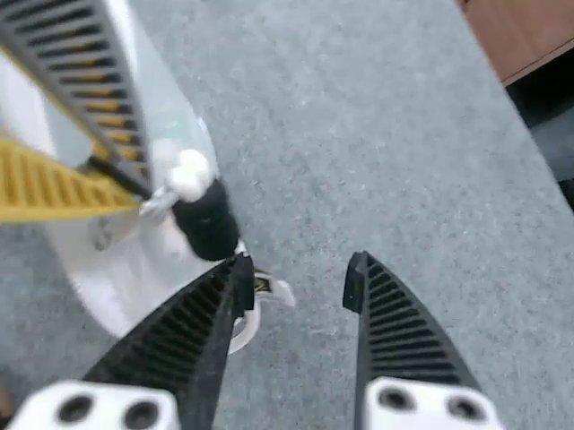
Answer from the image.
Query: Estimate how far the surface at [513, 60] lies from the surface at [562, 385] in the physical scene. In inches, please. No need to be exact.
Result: 39 in
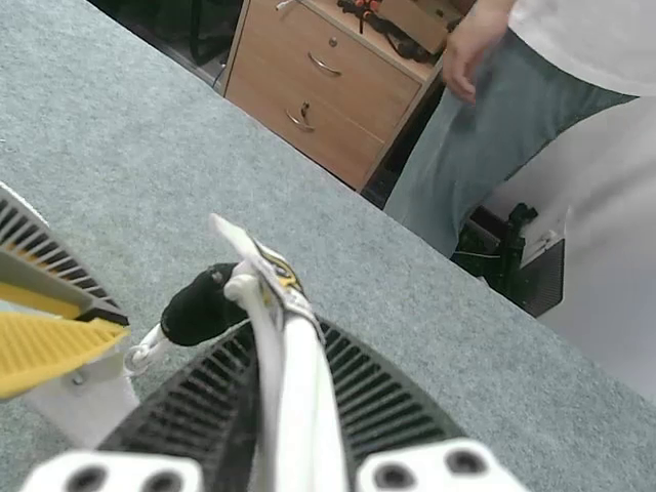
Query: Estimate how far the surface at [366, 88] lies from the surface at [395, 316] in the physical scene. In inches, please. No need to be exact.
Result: 37 in
